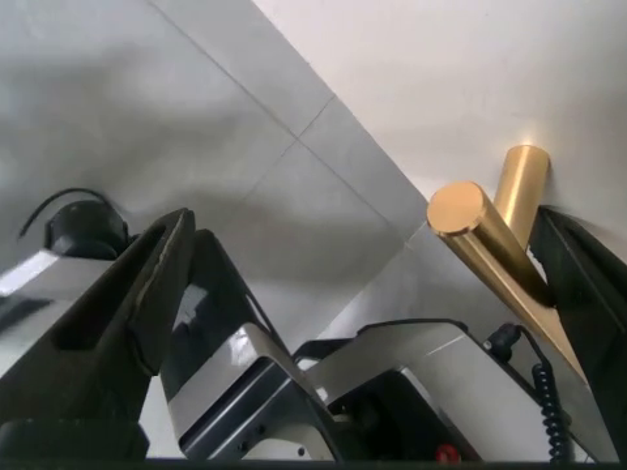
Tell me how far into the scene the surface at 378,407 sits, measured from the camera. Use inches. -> 22.7 in
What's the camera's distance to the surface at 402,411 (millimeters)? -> 558 mm
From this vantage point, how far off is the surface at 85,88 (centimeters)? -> 52.5 cm
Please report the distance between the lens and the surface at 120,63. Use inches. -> 20.6 in
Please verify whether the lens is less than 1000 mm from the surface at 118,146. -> Yes
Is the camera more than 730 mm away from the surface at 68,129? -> No
